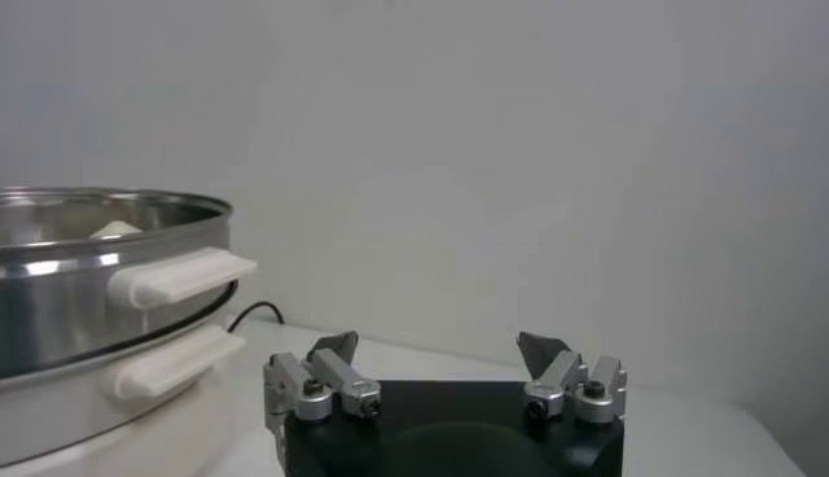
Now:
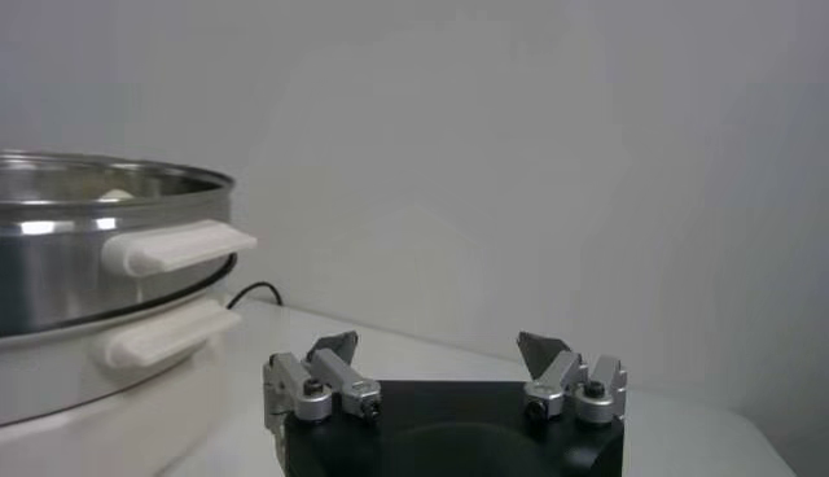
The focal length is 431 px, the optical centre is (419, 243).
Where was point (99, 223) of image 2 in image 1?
[102, 259]
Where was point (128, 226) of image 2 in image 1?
[131, 260]
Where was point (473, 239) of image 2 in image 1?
[469, 248]
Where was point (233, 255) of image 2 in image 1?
[234, 282]
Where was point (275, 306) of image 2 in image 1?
[276, 324]
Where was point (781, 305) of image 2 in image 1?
[775, 298]
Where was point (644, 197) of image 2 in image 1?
[634, 199]
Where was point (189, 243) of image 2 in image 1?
[191, 272]
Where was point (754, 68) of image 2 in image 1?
[733, 68]
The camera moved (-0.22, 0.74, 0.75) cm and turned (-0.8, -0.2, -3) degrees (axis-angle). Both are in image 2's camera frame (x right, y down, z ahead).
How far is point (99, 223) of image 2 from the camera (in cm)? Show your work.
Same point in image 1: (102, 259)
Lens distortion: small
Corrected for the turn = (102, 259) rotated by (0.8, 0.2, 3) degrees = (104, 236)
Shift in y = 236 − 223 = 13 px
Pixels from centre = 236 − 243 = -7 px
Depth = (focal length × move down − pixels from centre × move ahead) / shift = (431 × 0.74 − (-7) × 0.75) / 13 = (318.94 − (-5.25)) / 13 = 324.19 / 13 = 24.9 cm
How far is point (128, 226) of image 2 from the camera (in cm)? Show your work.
Same point in image 1: (131, 260)
Lens distortion: small
Corrected for the turn = (131, 260) rotated by (0.8, 0.2, 3) degrees = (133, 239)
Shift in y = 239 − 226 = 13 px
Pixels from centre = 239 − 243 = -4 px
Depth = (focal length × move down − pixels from centre × move ahead) / shift = (431 × 0.74 − (-4) × 0.75) / 13 = (318.94 − (-3)) / 13 = 321.94 / 13 = 24.8 cm
